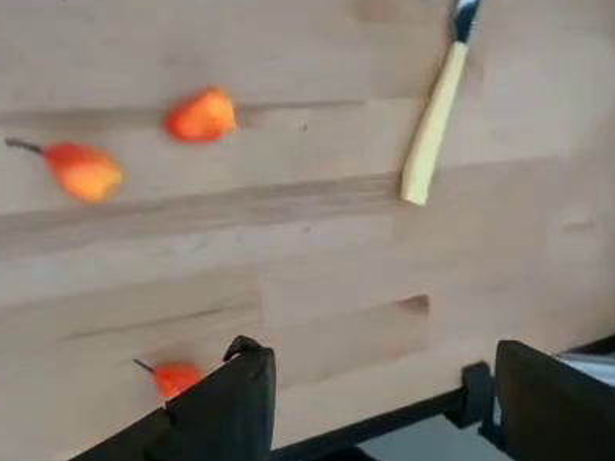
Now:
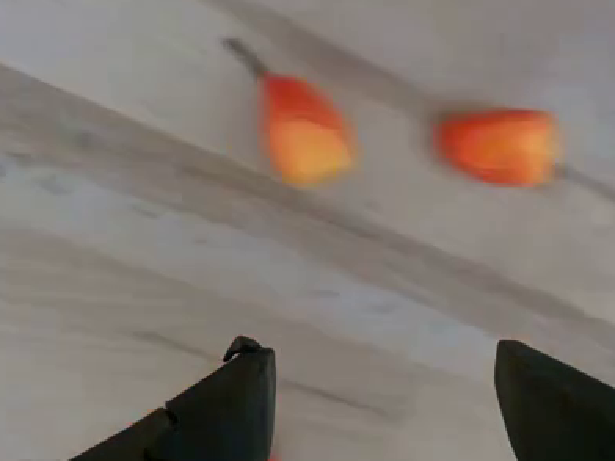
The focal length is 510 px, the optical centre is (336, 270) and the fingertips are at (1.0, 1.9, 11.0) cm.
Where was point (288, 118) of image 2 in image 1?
[70, 169]
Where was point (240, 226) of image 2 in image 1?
[84, 243]
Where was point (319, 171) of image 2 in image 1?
[107, 189]
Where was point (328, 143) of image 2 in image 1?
[101, 170]
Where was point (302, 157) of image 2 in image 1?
[92, 186]
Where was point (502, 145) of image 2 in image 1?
[200, 118]
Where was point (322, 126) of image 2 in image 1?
[92, 162]
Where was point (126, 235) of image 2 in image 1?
[20, 286]
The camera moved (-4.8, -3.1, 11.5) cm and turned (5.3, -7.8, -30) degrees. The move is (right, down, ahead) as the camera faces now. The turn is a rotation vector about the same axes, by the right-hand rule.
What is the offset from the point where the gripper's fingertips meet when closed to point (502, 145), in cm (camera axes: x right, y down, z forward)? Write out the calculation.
Match in image 1: (200, 118)
Lens distortion: small
Without the rotation = (200, 118) rotated by (-5.3, 7.8, 30) degrees = (349, 140)
Parallax in x = 349 − 502 = -153 px
Pixels from centre = 349 − 336 = 13 px
Depth = (focal length × move right − pixels from centre × move ahead) ÷ parallax = (510 × (-4.8) − 13 × 11.5) ÷ (-153) = (-2448 − 149.5) ÷ (-153) = -2597.5 ÷ (-153) = 17.0 cm
Right of the camera = (x − centre x) × depth ÷ focal length = (502 − 336) × 17.0 ÷ 510 = 5.5 cm
Down from the camera = (y − centre y) × depth ÷ focal length = (145 − 270) × 17.0 ÷ 510 = -4.2 cm
Offset = (right, down, depth) − fingertips = (5.5, -4.2, 17.0) − (1.0, 1.9, 11.0) = (4.5, -6.1, 6.0) cm
Between the fingers? no
